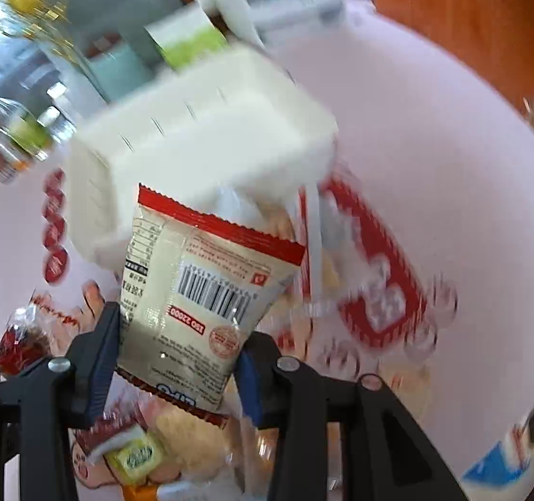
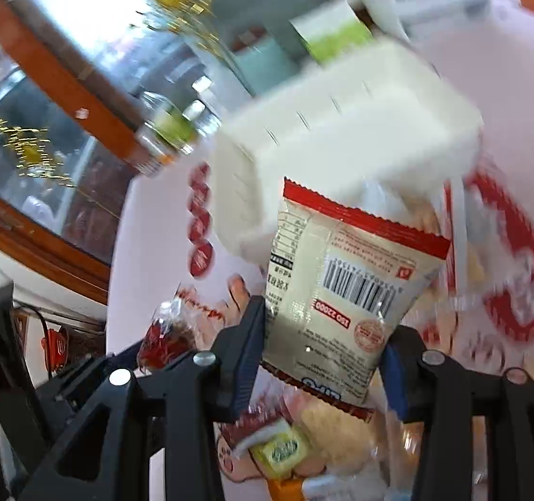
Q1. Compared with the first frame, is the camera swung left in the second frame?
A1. Yes

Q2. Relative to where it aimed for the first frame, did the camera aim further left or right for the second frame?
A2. Left

